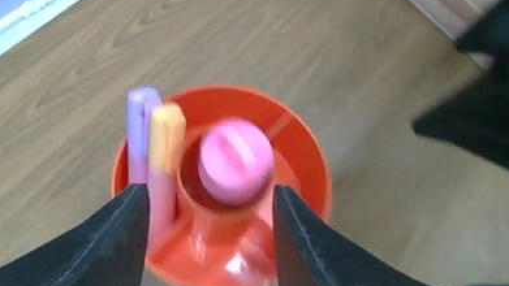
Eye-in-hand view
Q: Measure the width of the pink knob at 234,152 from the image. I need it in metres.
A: Probably around 0.047 m.
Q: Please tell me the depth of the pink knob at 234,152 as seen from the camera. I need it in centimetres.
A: I'd say 29.1 cm.
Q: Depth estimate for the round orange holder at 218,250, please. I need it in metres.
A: About 0.356 m.
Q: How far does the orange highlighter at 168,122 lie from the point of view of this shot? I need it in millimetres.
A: Close to 321 mm.
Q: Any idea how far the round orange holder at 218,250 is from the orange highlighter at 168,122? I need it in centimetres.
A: approx 10.0 cm
